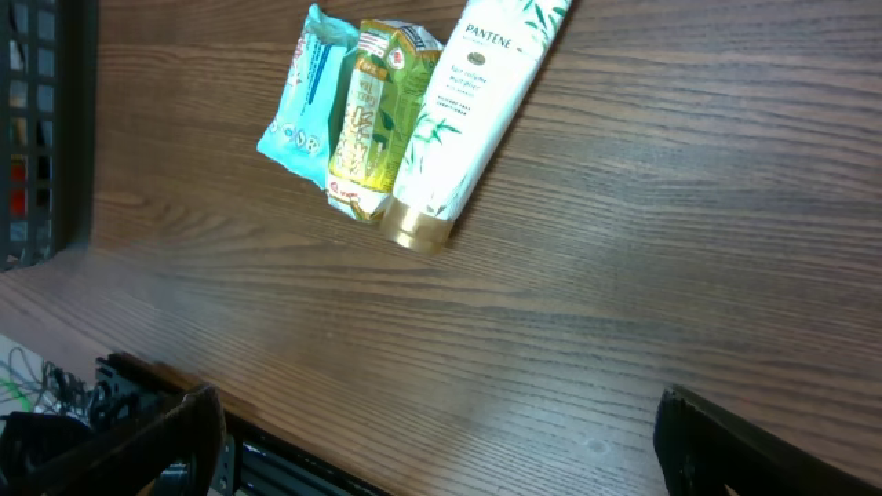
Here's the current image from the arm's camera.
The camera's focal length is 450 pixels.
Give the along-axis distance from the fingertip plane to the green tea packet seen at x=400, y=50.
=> ~25.3cm
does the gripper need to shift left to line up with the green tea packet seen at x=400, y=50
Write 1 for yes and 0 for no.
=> 1
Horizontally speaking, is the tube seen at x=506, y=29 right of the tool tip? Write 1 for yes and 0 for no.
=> 1
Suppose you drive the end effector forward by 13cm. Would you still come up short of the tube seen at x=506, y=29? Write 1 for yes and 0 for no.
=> 1
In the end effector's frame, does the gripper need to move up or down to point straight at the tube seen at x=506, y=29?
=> up
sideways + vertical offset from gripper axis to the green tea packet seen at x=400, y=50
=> left: 2.6cm / up: 6.6cm
